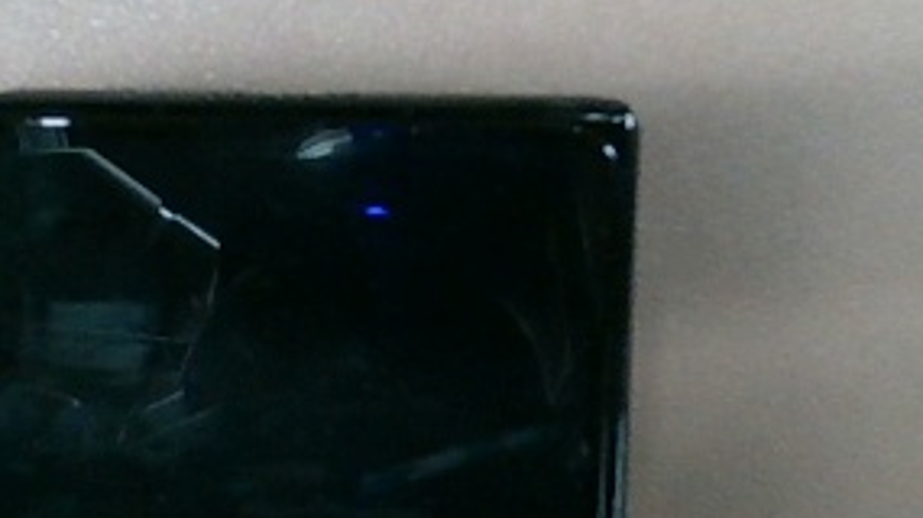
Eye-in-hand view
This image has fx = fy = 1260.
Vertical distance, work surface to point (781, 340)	0 centimeters
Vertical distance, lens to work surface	14 centimeters
